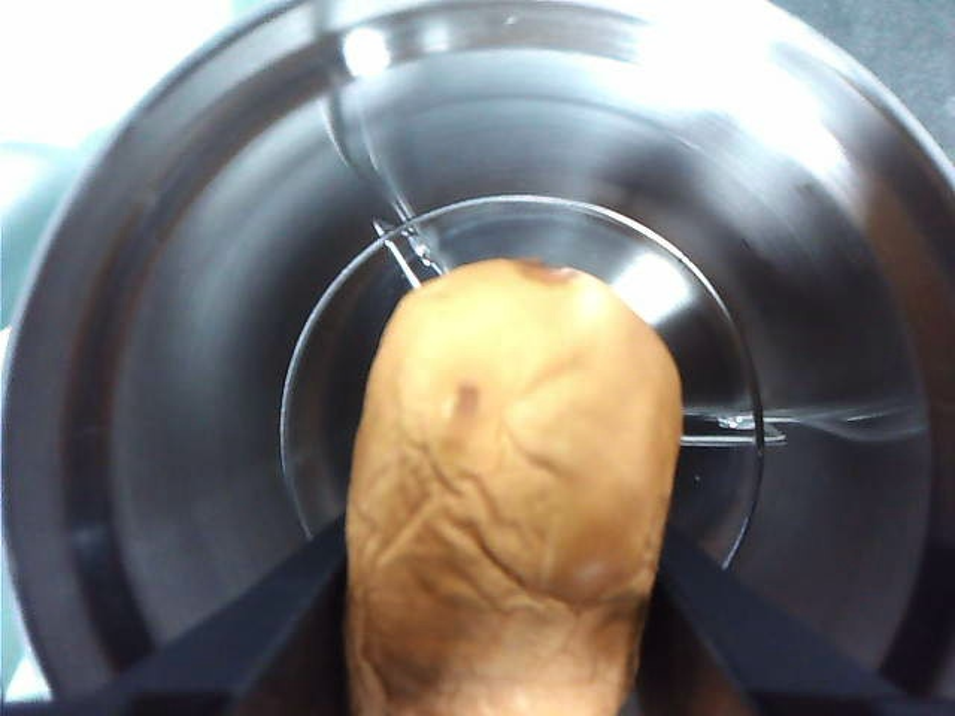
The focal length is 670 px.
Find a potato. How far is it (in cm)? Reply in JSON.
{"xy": [506, 431], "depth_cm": 8.2}
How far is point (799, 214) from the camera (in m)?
0.125
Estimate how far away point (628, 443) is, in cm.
8.6
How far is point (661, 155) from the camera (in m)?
0.129
